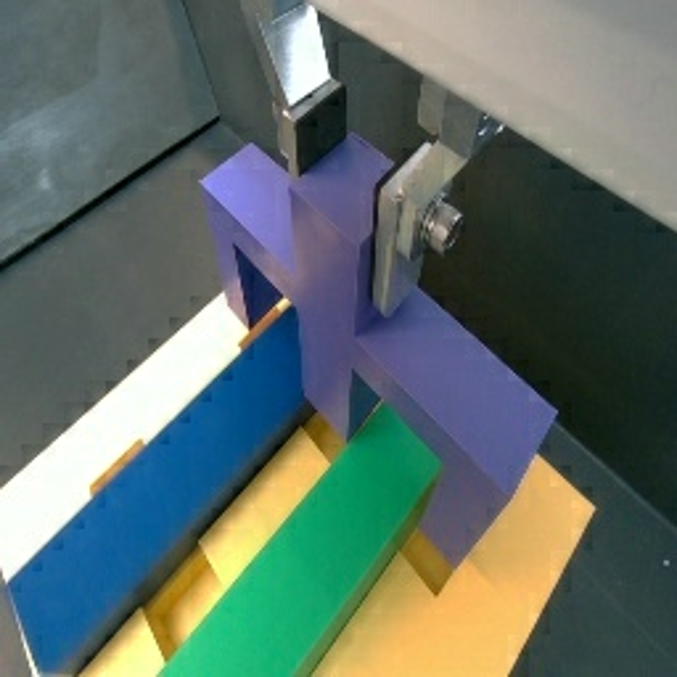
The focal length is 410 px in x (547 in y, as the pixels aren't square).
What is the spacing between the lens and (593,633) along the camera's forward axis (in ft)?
0.736

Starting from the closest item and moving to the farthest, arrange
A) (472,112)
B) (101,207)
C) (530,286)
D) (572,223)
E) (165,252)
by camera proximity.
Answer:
(472,112), (572,223), (530,286), (165,252), (101,207)

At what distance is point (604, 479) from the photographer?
262 mm

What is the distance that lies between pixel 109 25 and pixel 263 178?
1.229 ft

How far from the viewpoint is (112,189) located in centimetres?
43.7

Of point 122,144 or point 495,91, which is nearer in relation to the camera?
point 495,91

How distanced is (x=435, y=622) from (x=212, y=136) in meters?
0.434

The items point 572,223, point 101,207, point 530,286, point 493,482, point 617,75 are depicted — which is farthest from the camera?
point 101,207

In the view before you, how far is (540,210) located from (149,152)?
0.393 m

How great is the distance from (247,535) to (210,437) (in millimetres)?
42

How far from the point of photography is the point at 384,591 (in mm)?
192

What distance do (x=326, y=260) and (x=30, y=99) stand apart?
428mm

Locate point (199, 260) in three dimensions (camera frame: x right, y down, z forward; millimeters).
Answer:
(-120, -53, 378)

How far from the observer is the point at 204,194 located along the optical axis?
0.191m

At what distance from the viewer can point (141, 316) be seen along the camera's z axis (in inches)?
13.85

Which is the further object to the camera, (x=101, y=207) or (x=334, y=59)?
(x=101, y=207)

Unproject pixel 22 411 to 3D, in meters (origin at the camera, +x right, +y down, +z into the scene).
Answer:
(-0.238, 0.042, 0.315)

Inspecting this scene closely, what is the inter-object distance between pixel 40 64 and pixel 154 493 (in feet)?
1.303

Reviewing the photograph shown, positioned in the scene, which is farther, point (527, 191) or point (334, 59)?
point (334, 59)

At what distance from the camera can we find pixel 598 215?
225 millimetres

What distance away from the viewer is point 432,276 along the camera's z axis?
12.82 inches

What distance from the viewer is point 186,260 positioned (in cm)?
37.9

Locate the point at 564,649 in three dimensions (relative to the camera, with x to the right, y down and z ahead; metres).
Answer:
(0.127, 0.127, 0.222)
